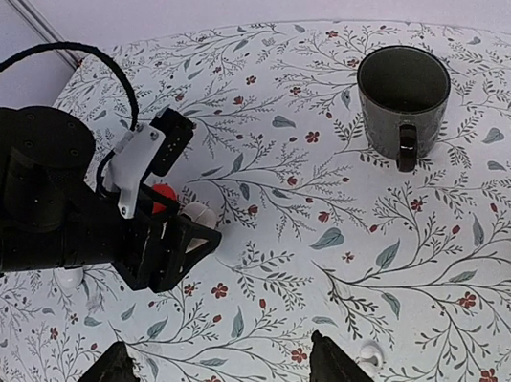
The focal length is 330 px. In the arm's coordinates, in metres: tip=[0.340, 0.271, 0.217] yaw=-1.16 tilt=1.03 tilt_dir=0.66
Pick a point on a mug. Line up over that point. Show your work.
Mug: pixel (403, 81)
Where the gripper would land: (312, 357)
Offset right in the picture ~ 0.148 m
Offset up in the picture ~ 0.239 m
Picture right, in the arm's axes = (cos(yaw), sin(yaw)) = (cos(-1.16), sin(-1.16)) = (0.399, -0.917)
Picture up, in the arm's axes = (-sin(yaw), cos(yaw)) = (0.917, 0.399)
Move = offset right * picture right + offset up * picture up = 0.148 * (0.399, -0.917) + 0.239 * (0.917, 0.399) = (0.278, -0.040) m
Goal = tip + move = (0.340, 0.271) + (0.278, -0.040) = (0.618, 0.231) m
Length of the move = sqrt(0.278**2 + (-0.040)**2) = 0.281 m
Lined up before the move (within 0.02 m)? 0.281 >= 0.02, so no
